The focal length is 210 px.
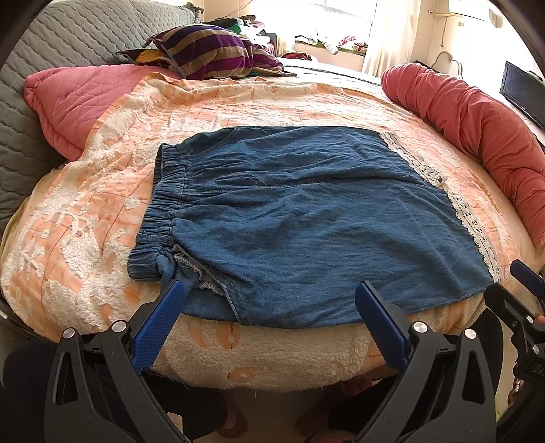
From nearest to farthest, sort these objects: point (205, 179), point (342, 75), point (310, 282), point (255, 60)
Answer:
point (310, 282)
point (205, 179)
point (255, 60)
point (342, 75)

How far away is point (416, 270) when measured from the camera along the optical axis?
0.593 feet

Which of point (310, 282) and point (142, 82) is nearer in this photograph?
point (310, 282)

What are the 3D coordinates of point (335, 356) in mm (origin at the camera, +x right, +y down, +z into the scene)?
(56, 114, 149)

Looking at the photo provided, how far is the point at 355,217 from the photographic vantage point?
0.227 meters

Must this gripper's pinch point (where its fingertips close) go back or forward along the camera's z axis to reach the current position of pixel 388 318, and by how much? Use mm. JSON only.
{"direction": "back", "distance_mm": 59}

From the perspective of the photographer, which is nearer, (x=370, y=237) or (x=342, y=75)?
(x=370, y=237)

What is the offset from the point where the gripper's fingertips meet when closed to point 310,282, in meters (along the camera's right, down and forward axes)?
(0.034, 0.014, 0.039)

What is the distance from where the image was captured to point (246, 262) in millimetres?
165

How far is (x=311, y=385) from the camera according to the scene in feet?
0.482

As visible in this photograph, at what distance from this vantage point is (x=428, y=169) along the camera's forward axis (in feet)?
1.152

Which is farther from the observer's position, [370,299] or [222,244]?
[222,244]

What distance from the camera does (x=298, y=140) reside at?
1.155ft

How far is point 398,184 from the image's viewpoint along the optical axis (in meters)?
0.273

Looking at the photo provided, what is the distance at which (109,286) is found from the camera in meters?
0.151

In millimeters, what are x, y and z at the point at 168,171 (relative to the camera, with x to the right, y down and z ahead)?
(-135, -70, 247)

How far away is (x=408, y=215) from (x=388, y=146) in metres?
0.268

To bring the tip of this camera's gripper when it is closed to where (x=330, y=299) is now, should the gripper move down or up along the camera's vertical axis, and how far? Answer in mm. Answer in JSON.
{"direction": "down", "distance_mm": 27}

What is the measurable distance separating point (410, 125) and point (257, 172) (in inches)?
25.49

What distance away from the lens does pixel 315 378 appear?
14.5 cm

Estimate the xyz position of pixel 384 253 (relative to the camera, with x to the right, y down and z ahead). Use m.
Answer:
(0.119, 0.029, 0.195)

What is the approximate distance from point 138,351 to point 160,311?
0.079ft

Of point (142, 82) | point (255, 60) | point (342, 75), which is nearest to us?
point (142, 82)

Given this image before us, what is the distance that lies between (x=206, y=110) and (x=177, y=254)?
0.425m

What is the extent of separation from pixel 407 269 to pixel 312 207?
126 mm

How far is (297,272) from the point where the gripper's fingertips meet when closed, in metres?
0.051

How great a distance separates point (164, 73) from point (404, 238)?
0.751 meters
